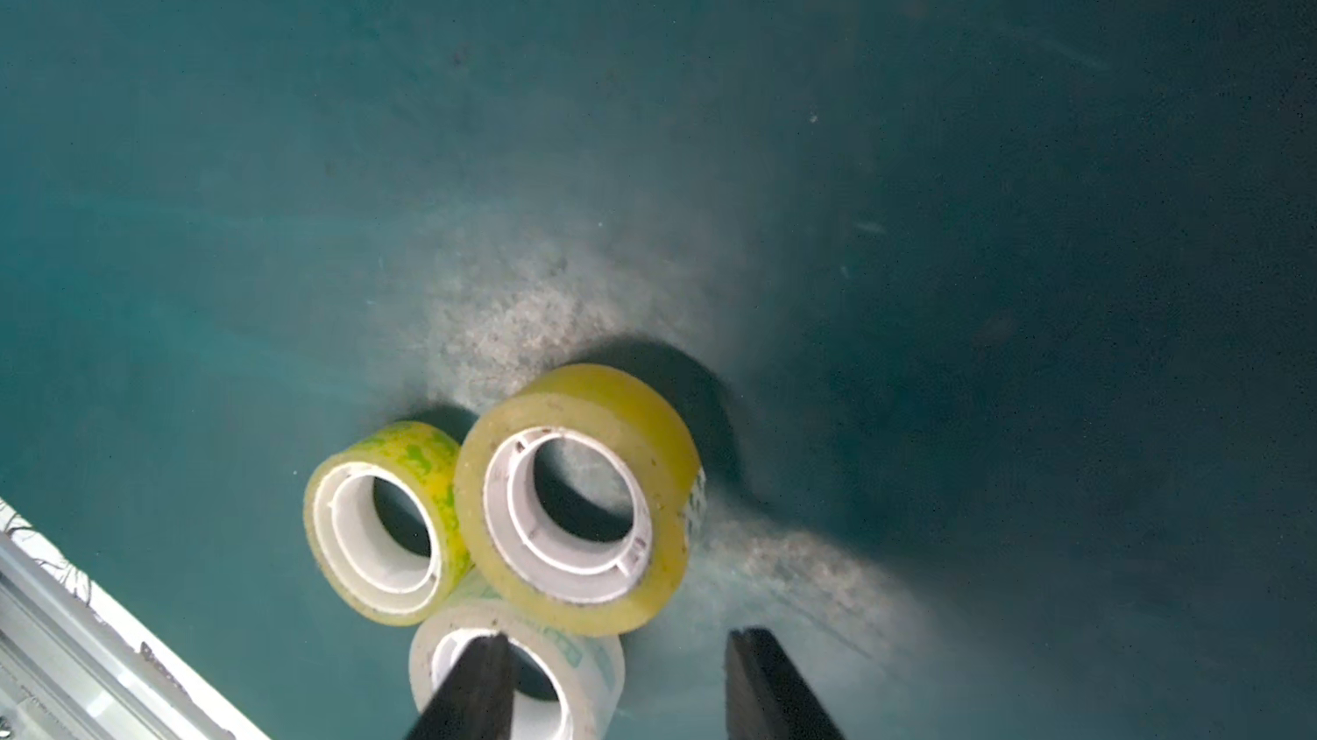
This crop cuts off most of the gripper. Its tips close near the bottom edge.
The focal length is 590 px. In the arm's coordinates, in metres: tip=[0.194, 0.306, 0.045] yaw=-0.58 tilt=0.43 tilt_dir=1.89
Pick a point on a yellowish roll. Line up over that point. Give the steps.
Yellowish roll: at (585, 586)
Going straight down, the gripper lands at: (639, 615)
Gap right in the image ≈ -0.011 m
Gap up in the image ≈ 0.002 m
Image right, in the arm's axes = (cos(yaw), sin(yaw)) = (cos(-0.58), sin(-0.58)) = (0.836, -0.548)
Image up, in the arm's axes = (-sin(yaw), cos(yaw)) = (0.548, 0.836)
Move = gap right × image right + gap up × image up = -0.011 × (0.836, -0.548) + 0.002 × (0.548, 0.836) = (-0.008, 0.008) m
Goal = tip + move = (0.194, 0.306) + (-0.008, 0.008) = (0.186, 0.314) m
Length of the move = √((-0.008)² + 0.008²) = 0.011 m
Already lined up (within 0.02 m)? 0.011 < 0.02, so yes
